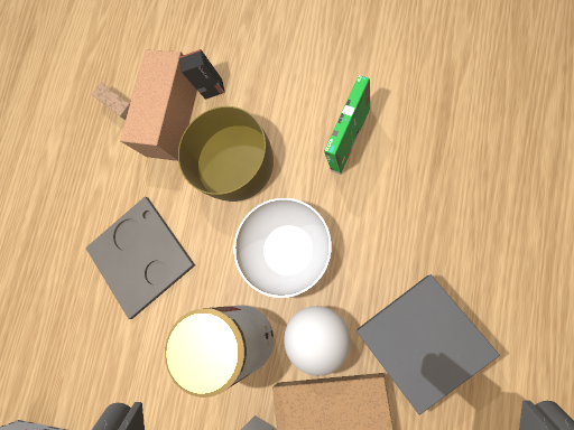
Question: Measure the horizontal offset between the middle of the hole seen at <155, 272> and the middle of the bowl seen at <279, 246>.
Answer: Around 0.164 m.

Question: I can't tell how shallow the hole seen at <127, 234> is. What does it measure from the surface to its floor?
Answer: Around 0.004 m.

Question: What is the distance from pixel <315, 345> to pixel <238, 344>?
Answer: Around 0.074 m.

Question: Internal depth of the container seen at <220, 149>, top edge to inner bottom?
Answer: Around 0.045 m.

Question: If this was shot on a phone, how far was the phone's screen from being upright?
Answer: Around 73 deg.

